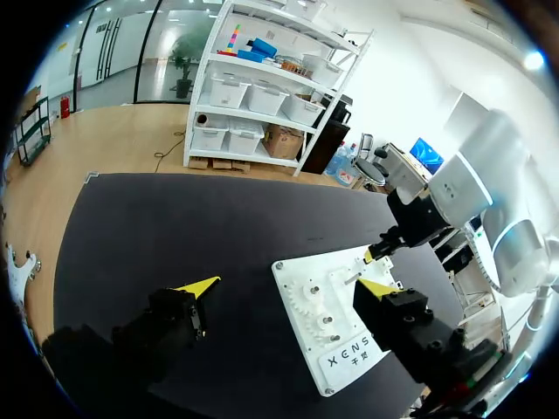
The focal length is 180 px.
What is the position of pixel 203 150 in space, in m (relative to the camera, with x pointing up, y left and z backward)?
(0.499, 0.672, -1.291)

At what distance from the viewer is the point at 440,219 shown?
0.203 metres

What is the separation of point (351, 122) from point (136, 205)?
7.984 ft

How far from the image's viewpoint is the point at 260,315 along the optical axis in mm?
236

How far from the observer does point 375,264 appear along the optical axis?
403mm

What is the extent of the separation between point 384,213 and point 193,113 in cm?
132.3

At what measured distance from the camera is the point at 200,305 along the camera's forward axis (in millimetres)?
75

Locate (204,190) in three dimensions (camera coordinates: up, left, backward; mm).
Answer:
(46, 169, -347)

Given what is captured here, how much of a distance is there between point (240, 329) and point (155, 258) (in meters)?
0.161

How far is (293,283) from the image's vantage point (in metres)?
0.290

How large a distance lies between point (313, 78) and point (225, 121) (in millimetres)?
768

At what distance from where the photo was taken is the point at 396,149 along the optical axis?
248.2cm

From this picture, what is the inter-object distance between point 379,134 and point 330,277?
270.8cm

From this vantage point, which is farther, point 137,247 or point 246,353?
point 137,247

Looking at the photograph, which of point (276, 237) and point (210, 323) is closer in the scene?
point (210, 323)

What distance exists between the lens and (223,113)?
43.10 inches

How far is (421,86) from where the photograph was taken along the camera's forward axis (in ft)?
5.634

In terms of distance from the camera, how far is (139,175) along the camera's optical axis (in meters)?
0.288

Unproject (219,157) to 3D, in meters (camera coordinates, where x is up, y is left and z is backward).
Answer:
(0.456, 0.557, -1.385)

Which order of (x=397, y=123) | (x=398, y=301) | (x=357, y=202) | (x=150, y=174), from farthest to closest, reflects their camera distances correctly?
(x=397, y=123)
(x=357, y=202)
(x=150, y=174)
(x=398, y=301)

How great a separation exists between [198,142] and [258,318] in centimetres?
138.7

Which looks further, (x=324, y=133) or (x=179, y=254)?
(x=324, y=133)

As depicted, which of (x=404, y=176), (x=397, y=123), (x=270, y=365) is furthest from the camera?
(x=404, y=176)
